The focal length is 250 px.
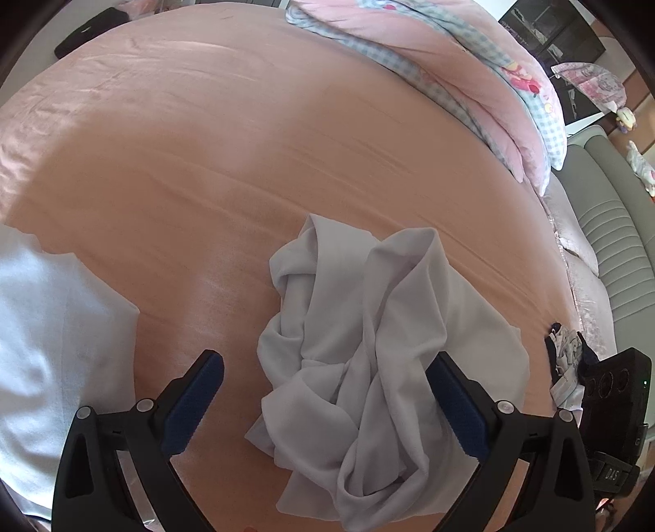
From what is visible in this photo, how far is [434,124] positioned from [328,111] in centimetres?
28.2

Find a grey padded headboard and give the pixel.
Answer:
[614,229]

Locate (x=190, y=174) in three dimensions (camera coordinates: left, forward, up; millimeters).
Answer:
(111, 175, 88)

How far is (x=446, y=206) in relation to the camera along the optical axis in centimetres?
29.3

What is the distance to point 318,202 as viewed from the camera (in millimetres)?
212

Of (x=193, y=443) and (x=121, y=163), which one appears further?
(x=121, y=163)

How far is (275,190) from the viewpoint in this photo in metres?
0.200

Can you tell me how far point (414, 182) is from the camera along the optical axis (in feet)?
0.932

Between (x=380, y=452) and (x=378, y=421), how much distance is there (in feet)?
0.046

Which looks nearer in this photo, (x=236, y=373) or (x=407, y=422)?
(x=407, y=422)

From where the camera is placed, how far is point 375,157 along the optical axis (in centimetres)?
27.4

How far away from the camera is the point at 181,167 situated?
0.569 feet

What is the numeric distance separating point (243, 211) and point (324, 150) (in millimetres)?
123

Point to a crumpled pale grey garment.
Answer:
(369, 360)

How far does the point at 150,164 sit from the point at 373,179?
0.224 metres

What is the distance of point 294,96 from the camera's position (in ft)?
0.902

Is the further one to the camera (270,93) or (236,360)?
(270,93)

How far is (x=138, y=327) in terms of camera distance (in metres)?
0.123

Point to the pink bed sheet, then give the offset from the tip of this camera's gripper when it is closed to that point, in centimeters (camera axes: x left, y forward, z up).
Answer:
(246, 164), offset (6.9, 6.9, 13.7)

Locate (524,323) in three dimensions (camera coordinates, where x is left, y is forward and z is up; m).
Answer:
(-0.293, 0.279, -0.064)
